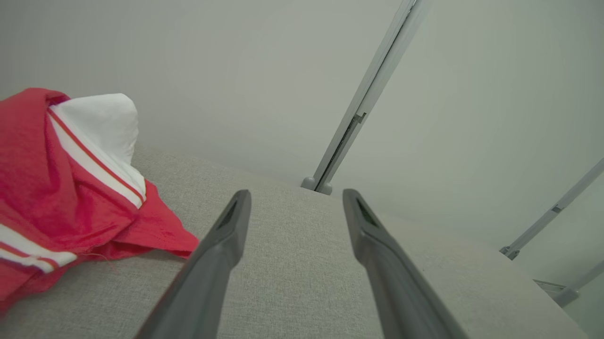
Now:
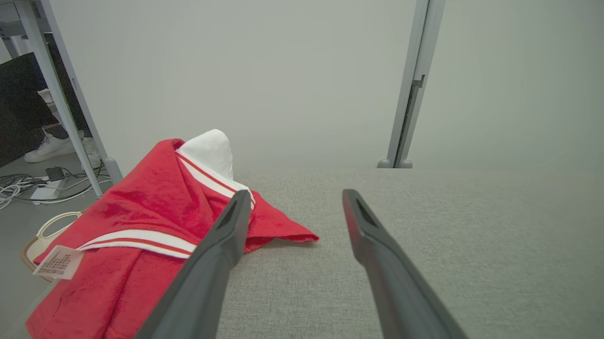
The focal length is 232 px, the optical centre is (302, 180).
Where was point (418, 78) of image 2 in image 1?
[360, 114]
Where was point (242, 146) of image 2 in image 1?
[165, 116]
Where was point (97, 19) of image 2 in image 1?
out of view
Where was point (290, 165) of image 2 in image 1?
[215, 154]
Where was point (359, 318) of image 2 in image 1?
out of view
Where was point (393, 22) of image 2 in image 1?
[355, 55]
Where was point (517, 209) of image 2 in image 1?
hidden
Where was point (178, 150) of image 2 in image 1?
[54, 108]
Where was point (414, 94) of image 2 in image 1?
[352, 126]
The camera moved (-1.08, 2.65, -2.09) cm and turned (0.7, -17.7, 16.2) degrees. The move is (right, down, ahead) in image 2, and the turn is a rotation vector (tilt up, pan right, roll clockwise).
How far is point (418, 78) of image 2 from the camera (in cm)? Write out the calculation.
Match in image 1: (360, 114)
Lens distortion: small
Without the rotation = (360, 114) rotated by (-0.7, 17.7, -16.2) degrees = (419, 83)
Parallax in y = 83 − 78 = 5 px, too small to triangulate
Depth ≈ 65.2 cm
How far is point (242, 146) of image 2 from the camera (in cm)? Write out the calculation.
Match in image 1: (165, 116)
Lens distortion: small
Without the rotation = (165, 116) rotated by (-0.7, 17.7, -16.2) degrees = (239, 153)
Parallax in y = 153 − 146 = 7 px, too small to triangulate
Depth ≈ 76.2 cm
